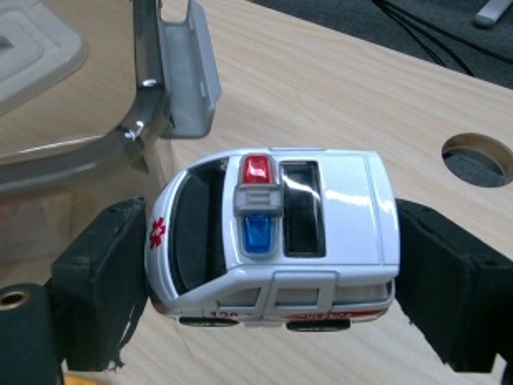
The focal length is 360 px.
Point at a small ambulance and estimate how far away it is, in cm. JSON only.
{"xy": [271, 239], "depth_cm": 7.4}
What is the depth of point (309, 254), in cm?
7.6
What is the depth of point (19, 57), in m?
0.361
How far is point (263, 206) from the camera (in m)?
0.074
